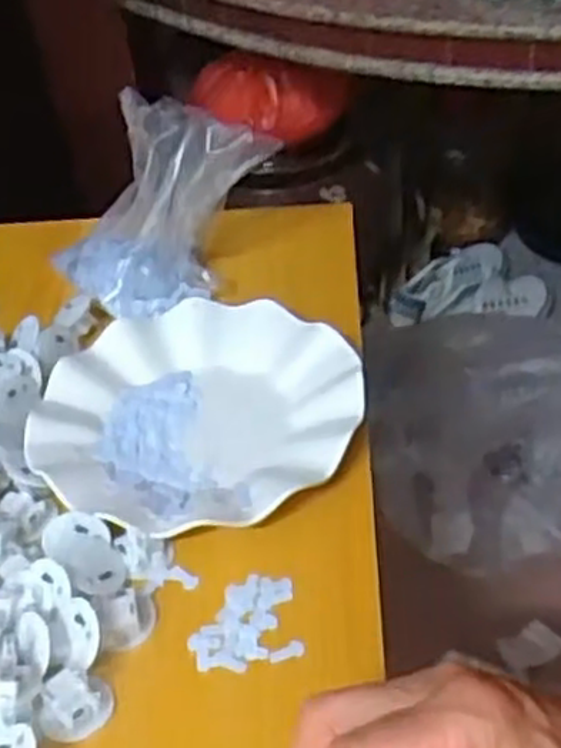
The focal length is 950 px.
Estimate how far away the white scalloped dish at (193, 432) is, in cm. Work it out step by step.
Endpoints: (27, 418), (364, 418)
Actual span ≈ 19.5 cm
Apparent span = 364 - 27 = 337 px
Depth = focal length × actual span / apparent span = 950 × 19.5 / 337 = 55.0 cm
